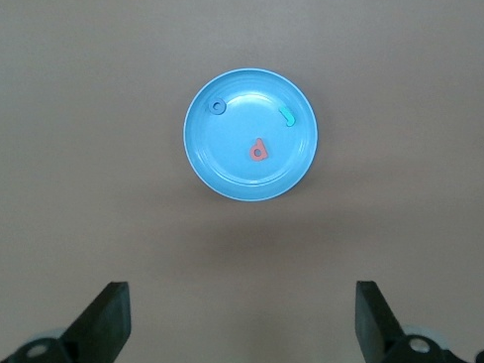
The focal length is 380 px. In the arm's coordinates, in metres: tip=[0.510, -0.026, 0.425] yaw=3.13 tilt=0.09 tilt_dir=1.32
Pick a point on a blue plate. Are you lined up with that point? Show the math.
Blue plate: pixel (250, 129)
Where the gripper would land: (268, 134)
Gap right in the picture ≈ -0.025 m
Gap up in the picture ≈ 0.008 m
Picture right, in the arm's axes = (cos(yaw), sin(yaw)) = (cos(3.13), sin(3.13)) = (-1.000, 0.012)
Picture up, in the arm's axes = (-sin(yaw), cos(yaw)) = (-0.012, -1.000)
Move = gap right × picture right + gap up × picture up = -0.025 × (-1.000, 0.012) + 0.008 × (-0.012, -1.000) = (0.025, -0.008) m
Goal = tip + move = (0.510, -0.026) + (0.025, -0.008) = (0.535, -0.034) m
Distance to move = √(0.025² + (-0.008)²) = 0.026 m
Lined up (within 0.02 m)? 0.026 ≥ 0.02, so no
